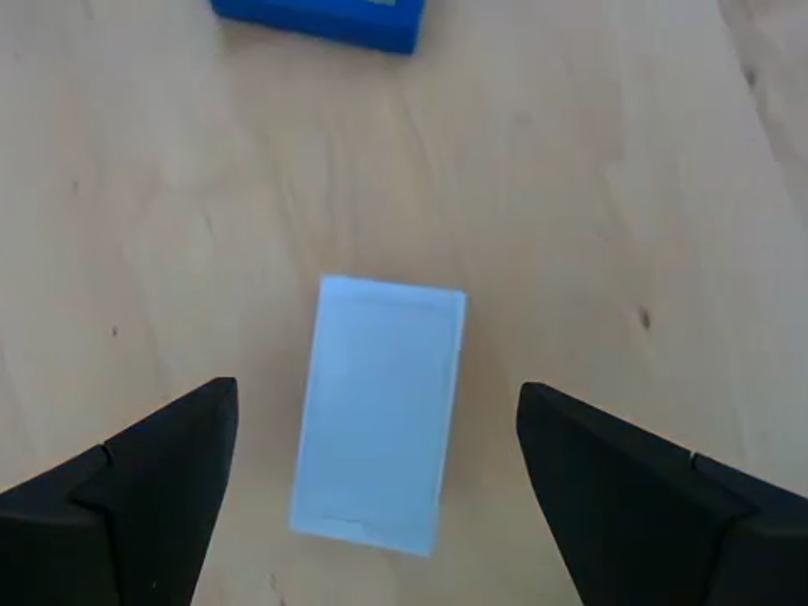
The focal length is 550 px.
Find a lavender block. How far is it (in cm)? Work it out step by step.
Location: (381, 414)
Edges: (361, 543), (395, 284)
Size in the image = √((395 - 361)² + (543 - 284)²) = 261 px
Actual size ≈ 6.2 cm
Distance from the camera = focal length · actual size / size in the image = 550 · 6.2 / 261 = 13.1 cm
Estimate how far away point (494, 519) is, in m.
0.157
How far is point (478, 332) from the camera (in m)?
0.159
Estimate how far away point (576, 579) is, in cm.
8.6
